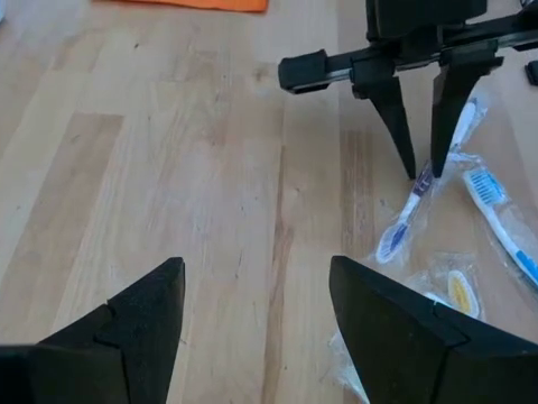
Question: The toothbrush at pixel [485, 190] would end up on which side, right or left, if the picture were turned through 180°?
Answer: Left

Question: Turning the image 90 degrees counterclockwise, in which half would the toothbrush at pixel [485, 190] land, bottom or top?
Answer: Top

